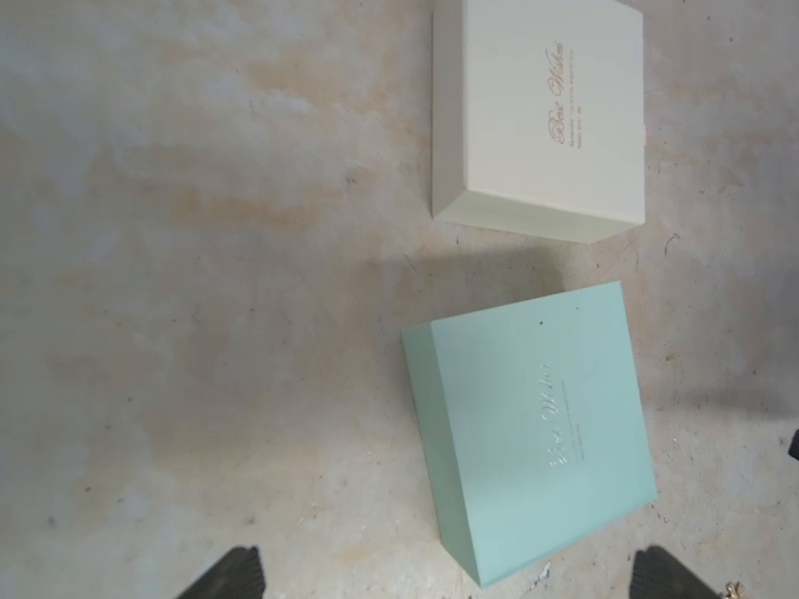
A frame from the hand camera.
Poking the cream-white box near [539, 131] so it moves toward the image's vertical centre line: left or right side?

right

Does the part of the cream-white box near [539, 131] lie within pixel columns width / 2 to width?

yes

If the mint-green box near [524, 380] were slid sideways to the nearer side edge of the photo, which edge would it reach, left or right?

right

